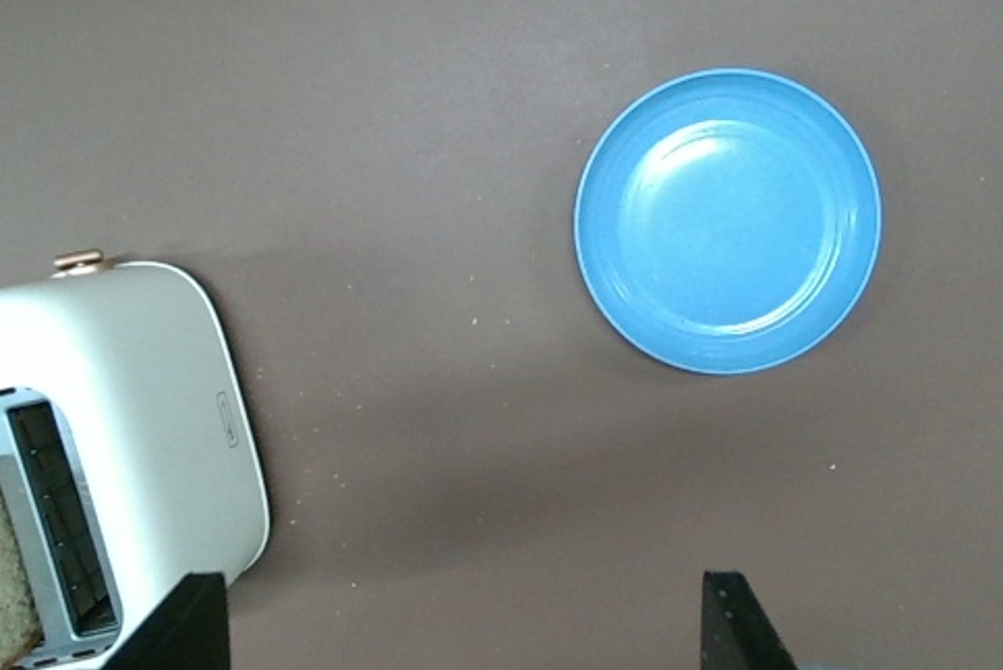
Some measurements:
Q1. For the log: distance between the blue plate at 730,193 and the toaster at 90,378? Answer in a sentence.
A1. The segment joining the blue plate at 730,193 and the toaster at 90,378 has a length of 397 mm.

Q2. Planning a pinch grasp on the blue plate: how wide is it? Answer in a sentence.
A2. From the image, the width of the blue plate is estimated at 197 mm.

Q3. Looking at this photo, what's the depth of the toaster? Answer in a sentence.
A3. The z-distance from the camera to the toaster is 412 mm.

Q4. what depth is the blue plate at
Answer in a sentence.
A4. The camera is separated from the blue plate by 534 mm.

